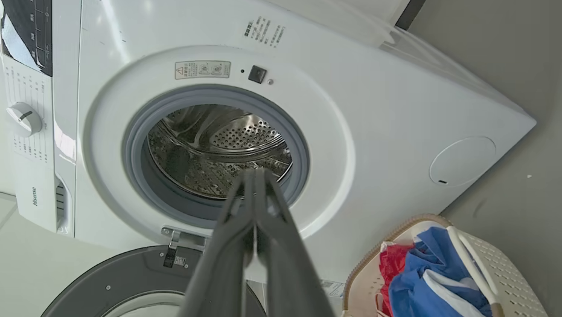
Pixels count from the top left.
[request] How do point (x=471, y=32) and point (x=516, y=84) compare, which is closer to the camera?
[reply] point (x=516, y=84)
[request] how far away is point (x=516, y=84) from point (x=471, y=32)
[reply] about 212 mm
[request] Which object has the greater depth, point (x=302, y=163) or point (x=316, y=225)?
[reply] point (x=316, y=225)
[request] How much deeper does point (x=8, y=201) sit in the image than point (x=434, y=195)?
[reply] about 552 mm
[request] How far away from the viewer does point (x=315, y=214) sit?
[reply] about 627 mm
